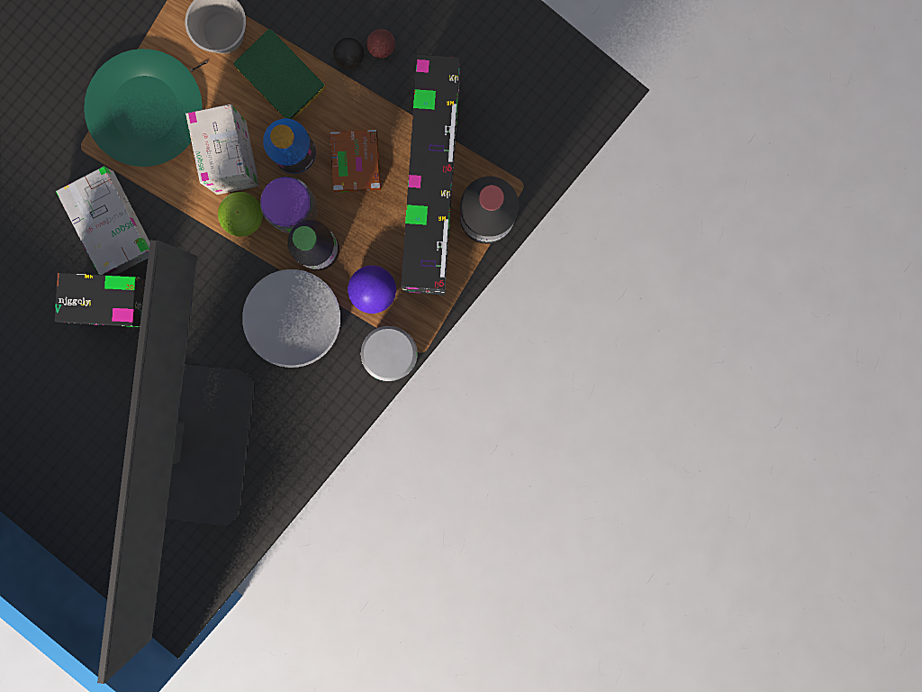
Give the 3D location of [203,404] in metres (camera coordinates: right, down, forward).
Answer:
(-0.359, 0.081, 2.441)

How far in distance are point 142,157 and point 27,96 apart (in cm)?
18.6

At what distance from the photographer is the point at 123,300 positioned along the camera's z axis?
228.5 cm

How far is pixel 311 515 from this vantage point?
10.303ft

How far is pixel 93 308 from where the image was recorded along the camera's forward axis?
7.496ft

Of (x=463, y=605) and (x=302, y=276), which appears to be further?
(x=463, y=605)

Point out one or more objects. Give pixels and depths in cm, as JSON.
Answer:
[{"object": "box", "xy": [222, 150], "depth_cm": 228.2}, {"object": "sponge", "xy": [279, 75], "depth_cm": 242.5}]

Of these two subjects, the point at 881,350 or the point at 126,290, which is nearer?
the point at 126,290

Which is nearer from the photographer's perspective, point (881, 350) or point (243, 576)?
point (243, 576)

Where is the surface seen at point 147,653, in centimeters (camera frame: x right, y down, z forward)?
(-42.3, 41.4, 235.8)

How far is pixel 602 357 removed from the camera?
314.4 cm

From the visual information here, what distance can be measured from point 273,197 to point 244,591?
1.028 m

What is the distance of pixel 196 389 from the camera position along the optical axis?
2441mm

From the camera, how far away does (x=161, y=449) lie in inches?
86.83

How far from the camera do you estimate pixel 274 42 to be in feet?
7.957

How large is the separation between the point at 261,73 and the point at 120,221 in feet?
0.929

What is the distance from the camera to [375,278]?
7.835 feet

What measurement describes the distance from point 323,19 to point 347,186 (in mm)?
241
